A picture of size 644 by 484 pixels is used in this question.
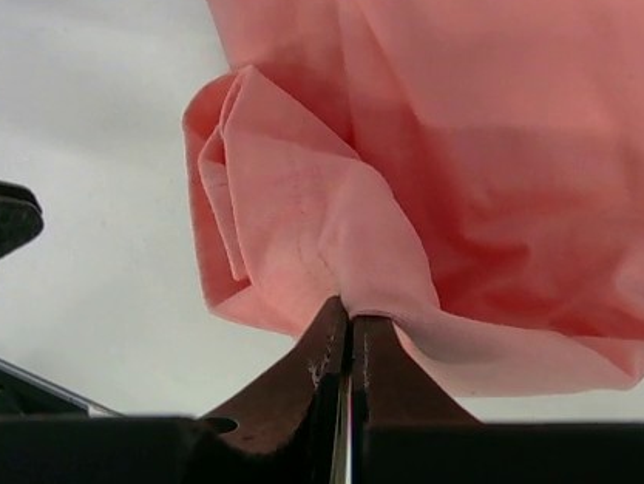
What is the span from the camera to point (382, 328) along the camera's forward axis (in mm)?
118

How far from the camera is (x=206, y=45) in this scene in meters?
0.275

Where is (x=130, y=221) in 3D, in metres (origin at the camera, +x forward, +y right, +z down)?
(0.371, -0.112, -0.012)

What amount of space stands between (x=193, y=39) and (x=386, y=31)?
10.4cm

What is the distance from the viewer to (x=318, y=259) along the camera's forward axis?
160mm

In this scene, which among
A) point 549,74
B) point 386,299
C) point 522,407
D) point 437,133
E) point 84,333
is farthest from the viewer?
point 84,333

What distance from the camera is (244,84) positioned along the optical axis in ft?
0.782

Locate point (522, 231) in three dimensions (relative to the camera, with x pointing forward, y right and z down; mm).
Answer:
(217, 73, -4)

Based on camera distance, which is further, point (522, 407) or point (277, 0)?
point (522, 407)

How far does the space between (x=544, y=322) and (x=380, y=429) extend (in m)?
0.201

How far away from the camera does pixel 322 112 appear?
244 mm

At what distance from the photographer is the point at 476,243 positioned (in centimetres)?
22.8

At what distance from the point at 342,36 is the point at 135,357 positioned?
0.310m

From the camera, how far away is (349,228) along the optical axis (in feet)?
0.523

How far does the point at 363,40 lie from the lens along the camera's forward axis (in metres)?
0.222

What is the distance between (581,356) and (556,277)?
0.029 metres

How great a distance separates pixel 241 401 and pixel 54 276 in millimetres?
403

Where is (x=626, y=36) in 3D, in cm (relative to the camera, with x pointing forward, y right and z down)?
(17.7, 9.3, -6.3)

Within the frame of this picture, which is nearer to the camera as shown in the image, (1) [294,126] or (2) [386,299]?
(2) [386,299]

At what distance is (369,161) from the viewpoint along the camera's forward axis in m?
0.236

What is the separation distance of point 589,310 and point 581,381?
0.025 metres

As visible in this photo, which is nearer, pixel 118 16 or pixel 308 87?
pixel 308 87

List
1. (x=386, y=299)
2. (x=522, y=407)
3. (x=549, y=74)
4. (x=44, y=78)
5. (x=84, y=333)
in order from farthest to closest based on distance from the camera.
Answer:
(x=84, y=333) > (x=44, y=78) > (x=522, y=407) > (x=549, y=74) > (x=386, y=299)
